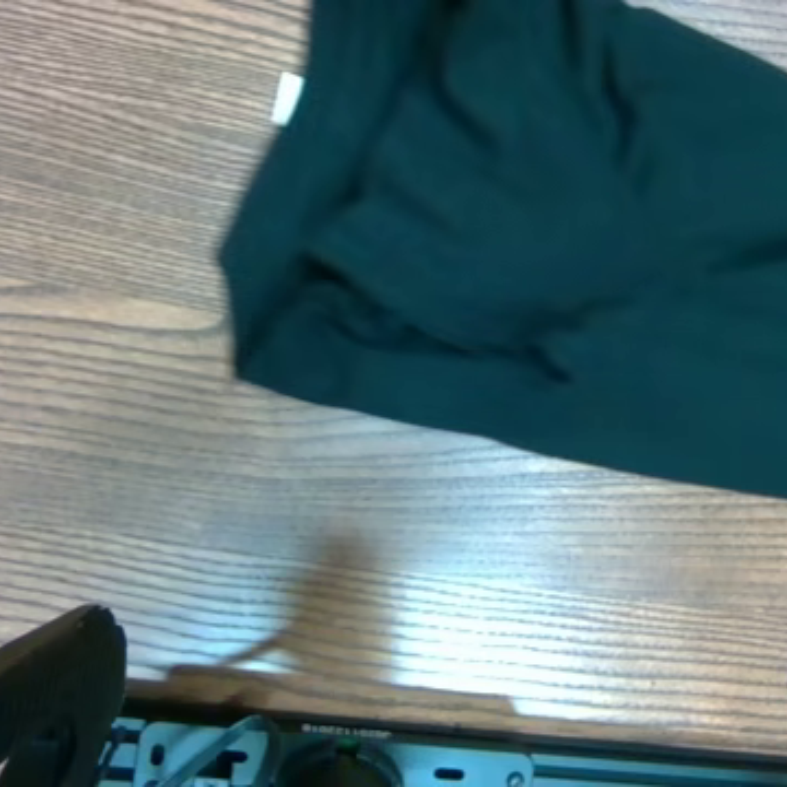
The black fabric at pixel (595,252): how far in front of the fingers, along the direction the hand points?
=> About 303 millimeters.
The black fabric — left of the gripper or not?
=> No.
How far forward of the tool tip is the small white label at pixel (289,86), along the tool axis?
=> About 311 millimeters.
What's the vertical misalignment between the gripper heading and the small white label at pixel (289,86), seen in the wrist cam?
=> Up 55 millimeters.
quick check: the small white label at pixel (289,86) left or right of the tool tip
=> Left.
